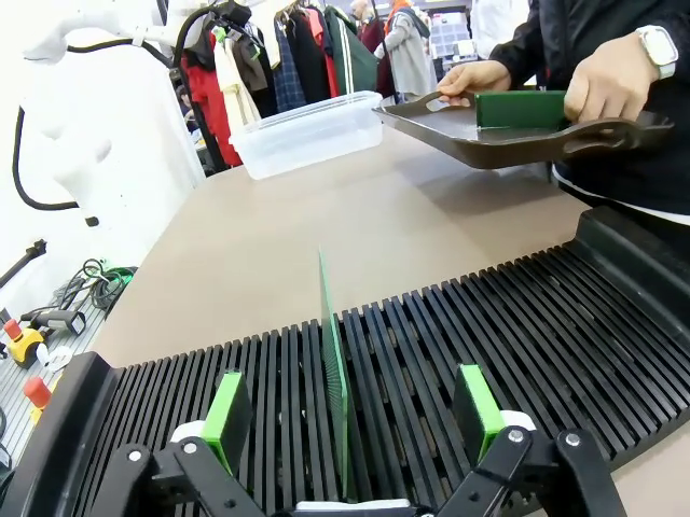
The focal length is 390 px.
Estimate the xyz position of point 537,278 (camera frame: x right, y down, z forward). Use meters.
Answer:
(0.145, 0.009, 0.271)

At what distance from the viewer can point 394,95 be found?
3269 mm

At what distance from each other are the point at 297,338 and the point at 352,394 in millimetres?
71

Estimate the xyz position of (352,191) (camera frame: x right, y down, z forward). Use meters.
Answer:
(0.010, -0.113, 0.581)

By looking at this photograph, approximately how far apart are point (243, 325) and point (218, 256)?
0.610 feet

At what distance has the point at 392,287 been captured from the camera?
0.331 meters

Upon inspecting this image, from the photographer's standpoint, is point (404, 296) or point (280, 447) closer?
point (280, 447)

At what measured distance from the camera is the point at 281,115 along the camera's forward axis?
90.3cm

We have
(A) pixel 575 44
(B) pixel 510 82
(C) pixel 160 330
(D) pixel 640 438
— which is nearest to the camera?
(D) pixel 640 438

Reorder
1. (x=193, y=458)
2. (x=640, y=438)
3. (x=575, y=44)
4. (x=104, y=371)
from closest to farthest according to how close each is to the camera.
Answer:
(x=193, y=458) < (x=640, y=438) < (x=104, y=371) < (x=575, y=44)

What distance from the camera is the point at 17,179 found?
750 millimetres

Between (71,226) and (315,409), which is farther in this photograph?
(71,226)

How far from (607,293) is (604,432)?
12.2 centimetres

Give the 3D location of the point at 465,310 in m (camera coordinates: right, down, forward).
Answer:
(0.084, 0.031, 0.265)

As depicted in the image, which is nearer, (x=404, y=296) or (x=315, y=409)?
(x=315, y=409)

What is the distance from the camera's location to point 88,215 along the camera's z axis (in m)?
0.816

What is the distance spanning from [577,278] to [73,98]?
1.075m

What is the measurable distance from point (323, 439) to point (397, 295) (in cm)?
15.1

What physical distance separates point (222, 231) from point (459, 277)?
38.8 centimetres

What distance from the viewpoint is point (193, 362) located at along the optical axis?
11.21 inches

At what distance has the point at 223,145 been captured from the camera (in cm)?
206.6

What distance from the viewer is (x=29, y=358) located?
644mm

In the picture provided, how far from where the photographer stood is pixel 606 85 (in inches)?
11.36
